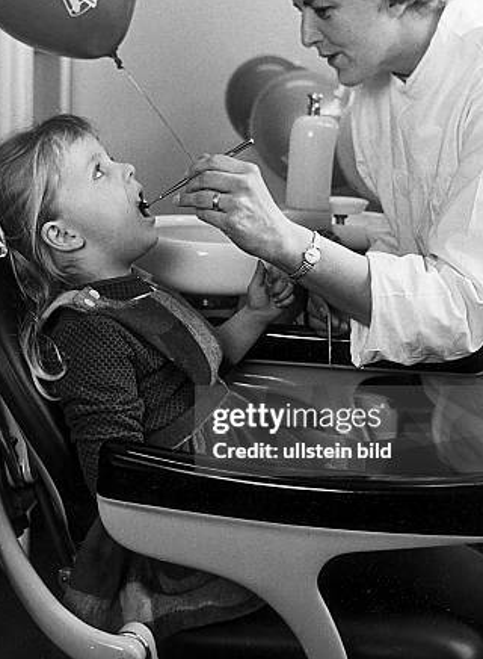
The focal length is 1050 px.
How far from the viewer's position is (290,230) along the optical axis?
3.79 ft

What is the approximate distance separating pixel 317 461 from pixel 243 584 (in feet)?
0.61

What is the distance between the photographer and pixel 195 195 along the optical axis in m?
1.17

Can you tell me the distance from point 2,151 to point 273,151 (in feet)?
1.06

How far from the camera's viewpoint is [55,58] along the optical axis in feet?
4.03

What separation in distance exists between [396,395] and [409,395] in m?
0.02

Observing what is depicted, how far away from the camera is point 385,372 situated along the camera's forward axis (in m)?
1.25

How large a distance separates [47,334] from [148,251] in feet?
0.51

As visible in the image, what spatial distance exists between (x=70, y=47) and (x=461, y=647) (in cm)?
80

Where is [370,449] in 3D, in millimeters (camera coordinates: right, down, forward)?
(154, 143, 1266)

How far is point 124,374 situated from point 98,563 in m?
0.22

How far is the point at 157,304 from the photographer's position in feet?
4.16

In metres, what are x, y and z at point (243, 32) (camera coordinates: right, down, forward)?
(0.00, -0.35, 1.24)

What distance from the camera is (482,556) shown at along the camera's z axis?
1222 millimetres

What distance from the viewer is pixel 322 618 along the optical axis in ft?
3.66

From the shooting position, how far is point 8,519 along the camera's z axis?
4.20 ft

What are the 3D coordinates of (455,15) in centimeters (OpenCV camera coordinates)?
(25, -37, 122)

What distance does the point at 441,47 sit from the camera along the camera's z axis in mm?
1218
